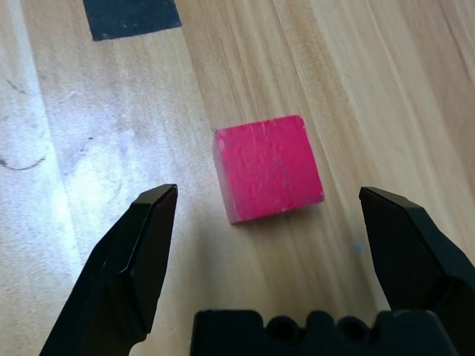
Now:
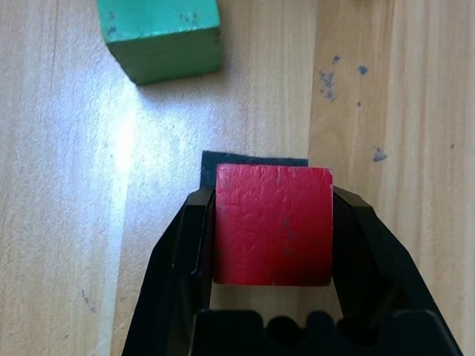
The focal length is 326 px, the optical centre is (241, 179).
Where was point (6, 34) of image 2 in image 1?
out of view
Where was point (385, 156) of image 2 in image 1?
out of view
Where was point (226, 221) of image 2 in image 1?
moved
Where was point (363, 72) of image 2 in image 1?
out of view
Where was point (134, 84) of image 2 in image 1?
out of view
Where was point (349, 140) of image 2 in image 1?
out of view
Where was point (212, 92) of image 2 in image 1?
out of view
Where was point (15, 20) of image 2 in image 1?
out of view
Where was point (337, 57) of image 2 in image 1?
out of view
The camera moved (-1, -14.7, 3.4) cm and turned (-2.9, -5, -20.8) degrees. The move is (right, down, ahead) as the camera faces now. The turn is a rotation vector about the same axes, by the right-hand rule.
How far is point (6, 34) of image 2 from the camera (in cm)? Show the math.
Match in image 1: out of view, so can't triangulate
Depth by eye ≈ 14.6 cm
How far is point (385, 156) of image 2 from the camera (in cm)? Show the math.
Match in image 1: out of view, so can't triangulate
Depth by eye ≈ 15.6 cm
